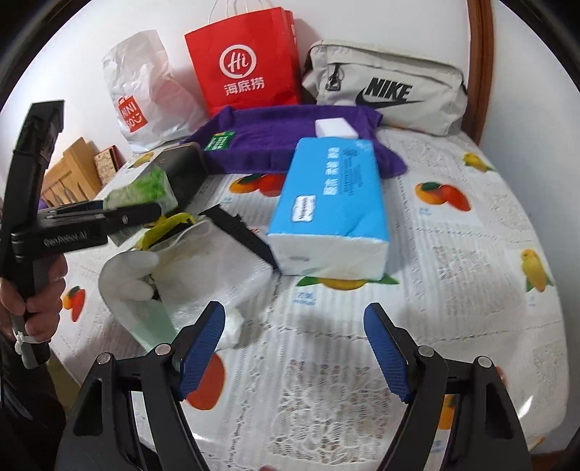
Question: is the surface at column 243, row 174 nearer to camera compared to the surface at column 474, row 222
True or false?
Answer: False.

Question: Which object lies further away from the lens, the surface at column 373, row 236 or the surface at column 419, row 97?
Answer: Farther: the surface at column 419, row 97

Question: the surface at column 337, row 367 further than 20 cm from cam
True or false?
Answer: False.

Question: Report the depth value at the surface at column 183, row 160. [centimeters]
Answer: I'd estimate 26.0 cm.

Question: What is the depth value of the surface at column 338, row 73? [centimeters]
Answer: Looks like 33.9 cm.

